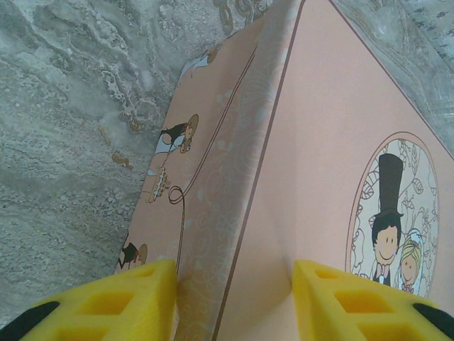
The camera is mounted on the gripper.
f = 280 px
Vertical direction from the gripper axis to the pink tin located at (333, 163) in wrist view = Up
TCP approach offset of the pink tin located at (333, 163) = 3.5 centimetres
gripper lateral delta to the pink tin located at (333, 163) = 4.2 centimetres right
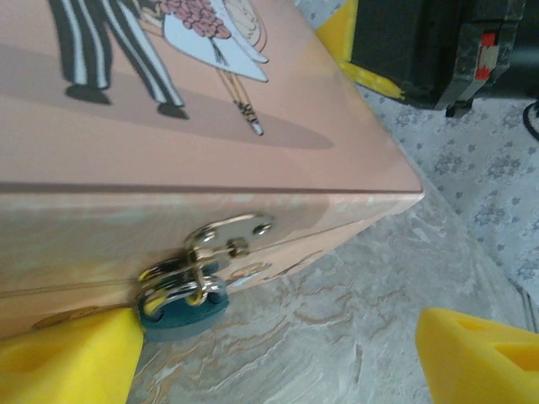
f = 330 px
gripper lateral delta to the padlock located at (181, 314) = 2.5 centimetres left
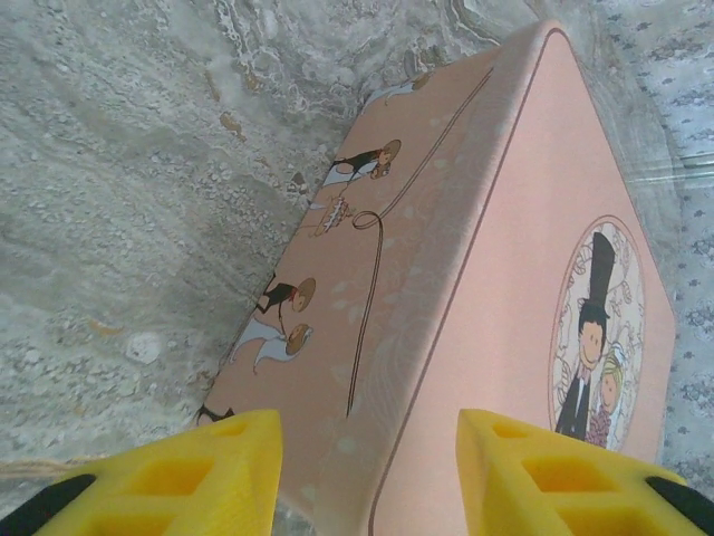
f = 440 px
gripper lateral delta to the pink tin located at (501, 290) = 3.9 centimetres right
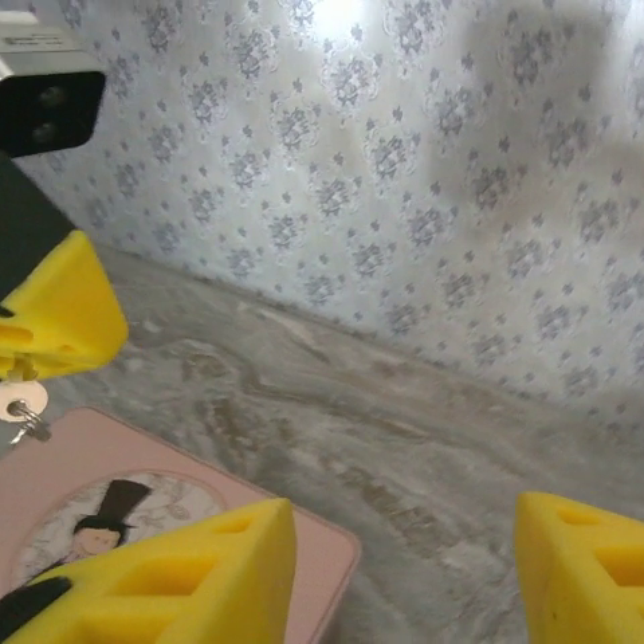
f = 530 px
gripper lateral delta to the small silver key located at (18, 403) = 9.6 centimetres left
